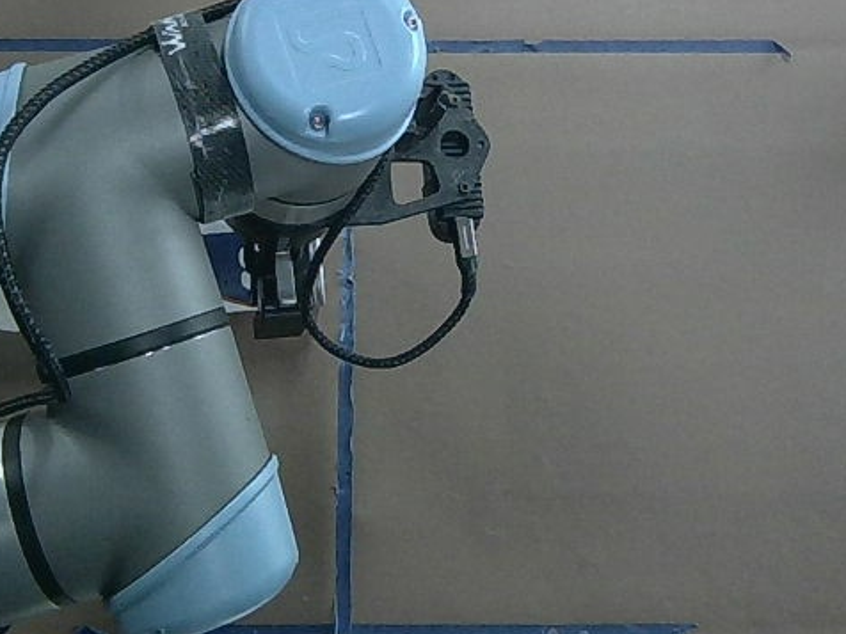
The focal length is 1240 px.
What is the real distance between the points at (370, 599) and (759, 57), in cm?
46.5
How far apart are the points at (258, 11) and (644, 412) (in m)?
0.460
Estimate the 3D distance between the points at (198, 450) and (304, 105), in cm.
13.1
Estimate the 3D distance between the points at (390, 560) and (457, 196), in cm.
27.4
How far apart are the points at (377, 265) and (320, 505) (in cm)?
16.2
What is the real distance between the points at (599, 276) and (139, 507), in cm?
45.7
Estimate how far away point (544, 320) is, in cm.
82.6
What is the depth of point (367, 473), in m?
0.790
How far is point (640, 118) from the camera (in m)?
0.879
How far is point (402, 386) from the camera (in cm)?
81.3
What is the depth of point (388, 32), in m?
0.460
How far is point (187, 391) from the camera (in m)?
0.451
